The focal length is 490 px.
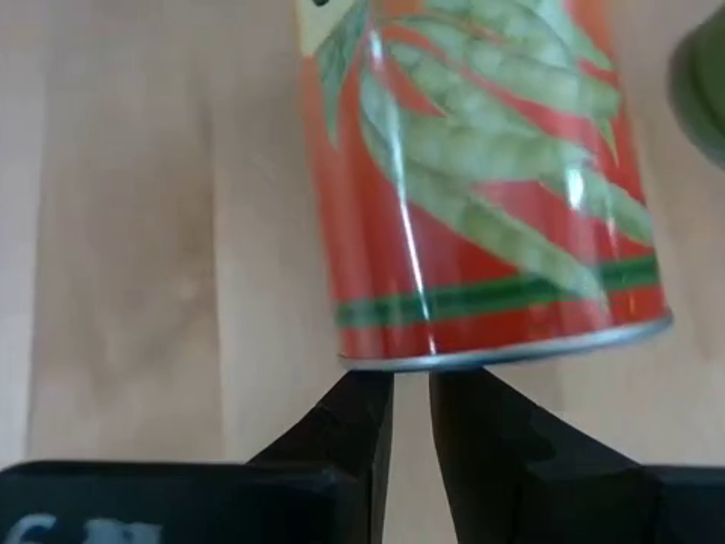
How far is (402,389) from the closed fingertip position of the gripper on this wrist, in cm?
2.7

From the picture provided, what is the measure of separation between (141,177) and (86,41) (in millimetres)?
50

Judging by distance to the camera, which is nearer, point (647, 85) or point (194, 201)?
point (194, 201)

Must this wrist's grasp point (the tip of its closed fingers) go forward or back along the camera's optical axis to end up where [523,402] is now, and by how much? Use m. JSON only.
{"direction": "back", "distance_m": 0.034}

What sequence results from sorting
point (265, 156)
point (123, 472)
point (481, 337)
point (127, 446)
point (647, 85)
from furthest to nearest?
point (647, 85) → point (265, 156) → point (127, 446) → point (481, 337) → point (123, 472)

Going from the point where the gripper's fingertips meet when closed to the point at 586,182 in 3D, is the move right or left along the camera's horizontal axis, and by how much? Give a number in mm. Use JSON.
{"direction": "right", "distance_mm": 24}

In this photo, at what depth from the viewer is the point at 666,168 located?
16.1 centimetres

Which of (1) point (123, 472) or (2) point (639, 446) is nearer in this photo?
(1) point (123, 472)

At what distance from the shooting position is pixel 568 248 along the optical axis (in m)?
0.07

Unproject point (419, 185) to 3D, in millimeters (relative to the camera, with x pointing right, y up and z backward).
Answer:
(9, 13, -76)

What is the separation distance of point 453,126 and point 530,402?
4.4cm

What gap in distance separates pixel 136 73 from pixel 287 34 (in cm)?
4.9

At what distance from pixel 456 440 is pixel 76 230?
0.12m

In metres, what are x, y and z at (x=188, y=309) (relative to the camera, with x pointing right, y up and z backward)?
(-0.047, -0.010, -0.133)

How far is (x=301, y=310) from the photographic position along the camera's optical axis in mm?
136

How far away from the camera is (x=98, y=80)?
148mm

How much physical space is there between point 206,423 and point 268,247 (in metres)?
0.05

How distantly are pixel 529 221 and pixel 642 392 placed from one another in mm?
97

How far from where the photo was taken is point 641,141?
162 millimetres

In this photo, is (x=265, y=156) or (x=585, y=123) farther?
(x=265, y=156)

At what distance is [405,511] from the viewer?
0.12m

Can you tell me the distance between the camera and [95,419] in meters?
0.12

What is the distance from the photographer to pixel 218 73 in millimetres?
153

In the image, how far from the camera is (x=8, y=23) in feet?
0.49

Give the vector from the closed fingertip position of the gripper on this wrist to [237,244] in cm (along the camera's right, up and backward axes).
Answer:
(-4.5, 2.8, -3.0)

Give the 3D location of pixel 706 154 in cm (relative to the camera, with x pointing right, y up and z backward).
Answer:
(11.6, 3.9, -16.3)

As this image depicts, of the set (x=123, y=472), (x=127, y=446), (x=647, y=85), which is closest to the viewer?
(x=123, y=472)
